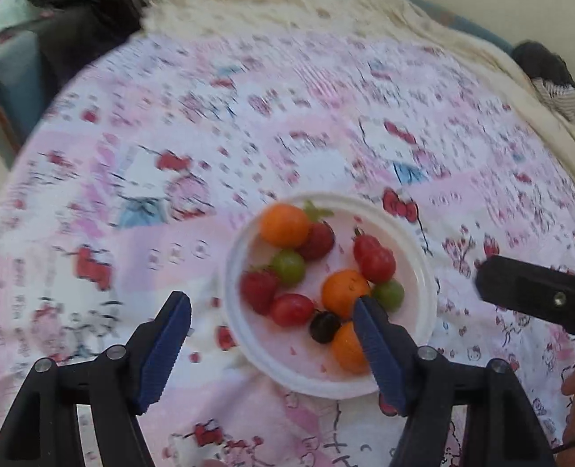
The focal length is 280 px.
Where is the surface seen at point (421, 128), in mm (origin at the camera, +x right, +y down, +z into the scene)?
(224, -172, 394)

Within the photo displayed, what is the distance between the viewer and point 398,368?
71mm

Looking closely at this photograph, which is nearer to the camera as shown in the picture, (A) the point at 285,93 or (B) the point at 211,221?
(B) the point at 211,221

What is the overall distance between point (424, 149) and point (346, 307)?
283 millimetres

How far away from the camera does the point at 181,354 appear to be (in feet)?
0.64

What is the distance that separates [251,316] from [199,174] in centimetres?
16.2

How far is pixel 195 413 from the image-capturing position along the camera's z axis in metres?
0.16

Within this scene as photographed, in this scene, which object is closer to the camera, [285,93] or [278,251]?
[278,251]

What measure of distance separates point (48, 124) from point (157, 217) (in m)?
0.23

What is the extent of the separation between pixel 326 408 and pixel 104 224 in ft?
0.84

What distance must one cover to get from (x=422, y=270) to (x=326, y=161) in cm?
16.7

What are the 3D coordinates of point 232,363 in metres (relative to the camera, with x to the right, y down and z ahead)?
(-0.040, 0.099, 0.191)

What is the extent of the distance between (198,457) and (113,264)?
173 mm

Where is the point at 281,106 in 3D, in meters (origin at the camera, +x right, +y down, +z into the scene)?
(-0.008, -0.195, 0.391)

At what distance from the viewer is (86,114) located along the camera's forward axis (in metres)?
0.28

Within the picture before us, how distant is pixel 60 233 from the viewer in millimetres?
198

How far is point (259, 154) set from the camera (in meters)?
0.32

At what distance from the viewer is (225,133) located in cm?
33.5

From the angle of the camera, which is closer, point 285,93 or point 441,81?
point 285,93

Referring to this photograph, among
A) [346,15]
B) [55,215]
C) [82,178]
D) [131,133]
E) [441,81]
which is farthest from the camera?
[346,15]

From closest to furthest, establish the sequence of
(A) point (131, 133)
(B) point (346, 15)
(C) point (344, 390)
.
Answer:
(C) point (344, 390)
(A) point (131, 133)
(B) point (346, 15)

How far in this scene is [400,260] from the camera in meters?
0.26

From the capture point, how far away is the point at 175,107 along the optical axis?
1.151ft
